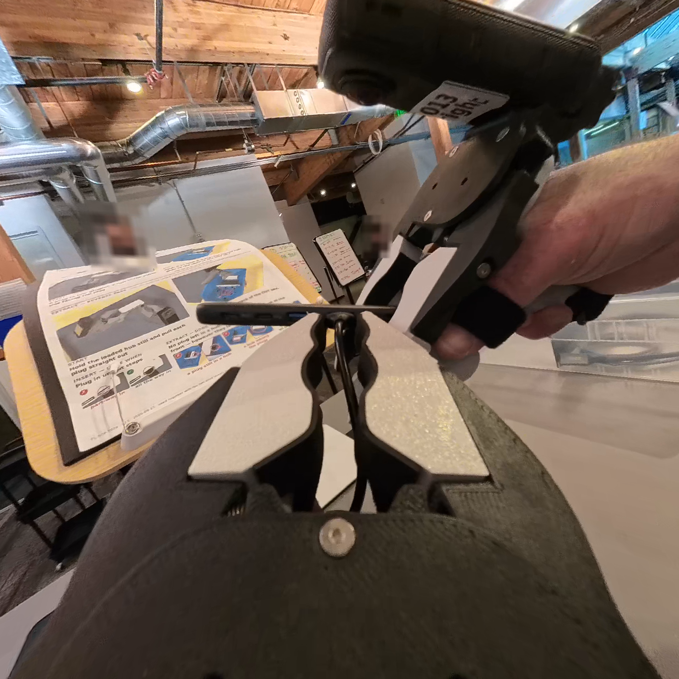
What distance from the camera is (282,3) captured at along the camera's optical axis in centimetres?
268.0

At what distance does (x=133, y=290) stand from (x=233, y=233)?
448.8 cm

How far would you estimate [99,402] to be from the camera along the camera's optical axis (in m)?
0.28

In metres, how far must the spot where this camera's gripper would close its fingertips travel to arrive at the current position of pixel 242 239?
4.81

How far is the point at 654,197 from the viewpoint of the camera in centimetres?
10.8

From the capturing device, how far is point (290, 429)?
72 mm

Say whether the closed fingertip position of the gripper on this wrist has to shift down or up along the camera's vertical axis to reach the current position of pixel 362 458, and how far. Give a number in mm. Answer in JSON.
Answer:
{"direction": "down", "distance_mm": 42}

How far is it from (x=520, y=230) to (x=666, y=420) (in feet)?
0.99

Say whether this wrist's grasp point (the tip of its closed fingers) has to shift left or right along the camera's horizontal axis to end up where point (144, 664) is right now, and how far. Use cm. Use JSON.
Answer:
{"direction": "left", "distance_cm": 2.6}

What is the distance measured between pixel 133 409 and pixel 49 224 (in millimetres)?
3929

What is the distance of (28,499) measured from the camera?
169.3 centimetres

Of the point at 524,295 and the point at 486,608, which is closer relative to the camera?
the point at 486,608

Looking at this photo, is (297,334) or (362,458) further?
(297,334)

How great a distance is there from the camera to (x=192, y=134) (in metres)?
3.35

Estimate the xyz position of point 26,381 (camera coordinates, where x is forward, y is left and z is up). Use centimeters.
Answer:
(28.2, 31.0, -4.2)

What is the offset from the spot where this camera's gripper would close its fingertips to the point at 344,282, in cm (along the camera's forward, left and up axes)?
(156.4, -3.0, 33.2)

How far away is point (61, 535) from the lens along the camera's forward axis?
1777 mm

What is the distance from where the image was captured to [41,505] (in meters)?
1.58

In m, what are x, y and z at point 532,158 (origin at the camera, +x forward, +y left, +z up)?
(0.113, -0.076, 0.072)

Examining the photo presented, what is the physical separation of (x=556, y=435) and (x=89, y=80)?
335.1 cm

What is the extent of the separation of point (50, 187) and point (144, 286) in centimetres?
402.4

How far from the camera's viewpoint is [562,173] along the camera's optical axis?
13.1 cm

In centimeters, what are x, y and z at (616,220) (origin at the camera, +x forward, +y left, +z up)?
(11.2, -10.9, 4.7)

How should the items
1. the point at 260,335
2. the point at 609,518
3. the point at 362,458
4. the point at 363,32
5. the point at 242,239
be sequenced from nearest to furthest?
the point at 362,458, the point at 363,32, the point at 609,518, the point at 260,335, the point at 242,239

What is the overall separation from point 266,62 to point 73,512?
428.0cm

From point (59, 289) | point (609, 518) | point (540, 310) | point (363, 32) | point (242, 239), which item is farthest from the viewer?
point (242, 239)

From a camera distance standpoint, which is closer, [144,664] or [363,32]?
[144,664]
